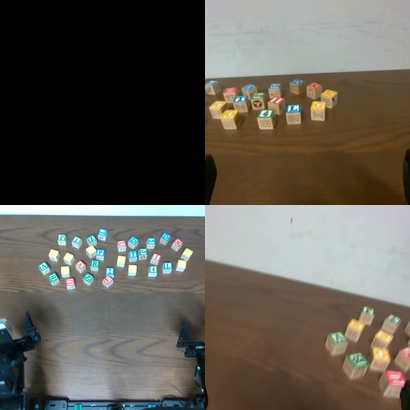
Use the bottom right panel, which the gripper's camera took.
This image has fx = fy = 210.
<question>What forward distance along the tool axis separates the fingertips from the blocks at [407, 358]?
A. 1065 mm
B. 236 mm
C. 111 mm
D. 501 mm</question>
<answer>B. 236 mm</answer>
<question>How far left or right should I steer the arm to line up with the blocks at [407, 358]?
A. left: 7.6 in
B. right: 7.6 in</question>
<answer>B. right: 7.6 in</answer>
